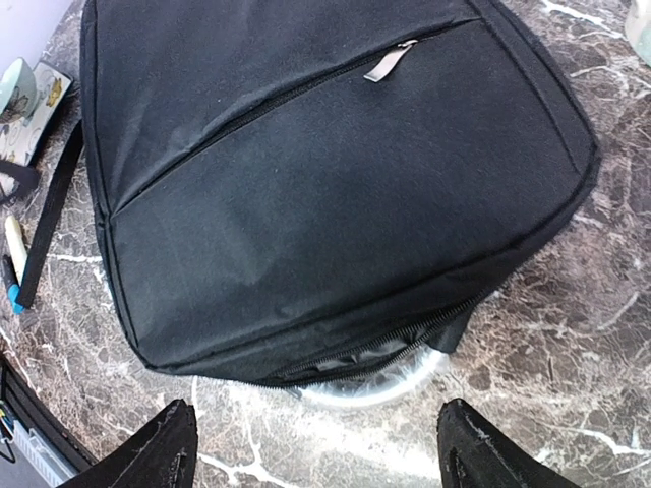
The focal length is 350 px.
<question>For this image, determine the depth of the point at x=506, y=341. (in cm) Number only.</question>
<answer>19.4</answer>
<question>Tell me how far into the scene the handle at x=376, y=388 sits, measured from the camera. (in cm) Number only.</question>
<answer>21.5</answer>
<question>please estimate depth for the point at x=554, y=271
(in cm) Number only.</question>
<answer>19.1</answer>
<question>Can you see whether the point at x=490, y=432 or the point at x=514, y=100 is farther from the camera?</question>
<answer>point at x=514, y=100</answer>
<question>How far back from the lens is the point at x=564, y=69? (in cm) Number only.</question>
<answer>20.2</answer>
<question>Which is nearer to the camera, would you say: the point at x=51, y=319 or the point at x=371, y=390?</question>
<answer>point at x=371, y=390</answer>
